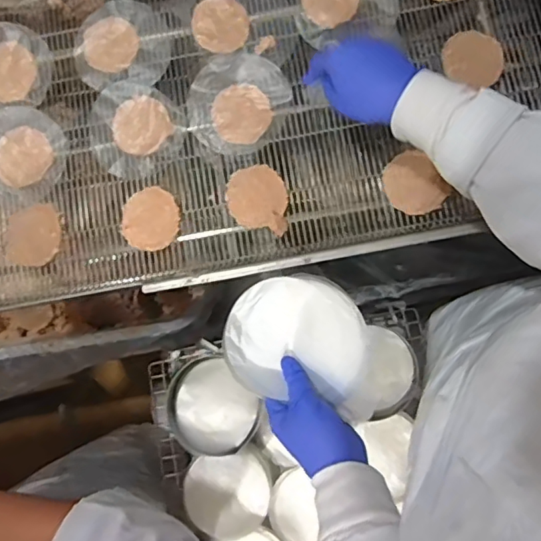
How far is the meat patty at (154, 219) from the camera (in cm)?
61.2
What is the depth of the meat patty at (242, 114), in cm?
62.4
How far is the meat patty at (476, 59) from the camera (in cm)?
61.3
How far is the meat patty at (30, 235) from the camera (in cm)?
61.6
